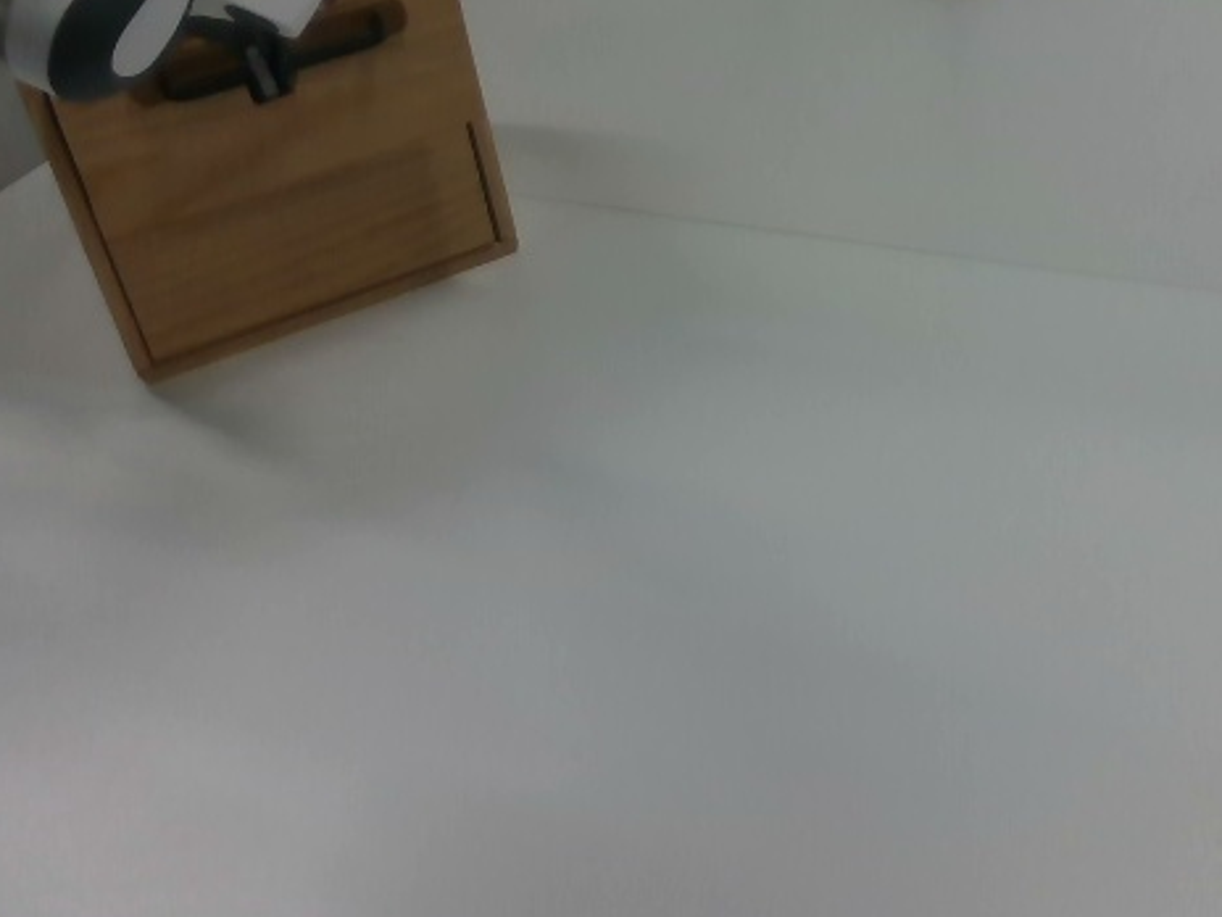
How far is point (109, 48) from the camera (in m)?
0.85
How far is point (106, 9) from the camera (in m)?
0.85
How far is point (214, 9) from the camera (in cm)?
97.1
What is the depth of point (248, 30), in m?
1.04
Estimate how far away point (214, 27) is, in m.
1.02
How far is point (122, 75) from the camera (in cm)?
87.8
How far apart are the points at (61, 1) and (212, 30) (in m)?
0.19
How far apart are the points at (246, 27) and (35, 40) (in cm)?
20.3
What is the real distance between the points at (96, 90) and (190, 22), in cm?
15.3
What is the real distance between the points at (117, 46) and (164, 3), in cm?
3.8
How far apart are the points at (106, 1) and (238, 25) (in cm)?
18.1
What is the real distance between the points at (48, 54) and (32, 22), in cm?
1.8
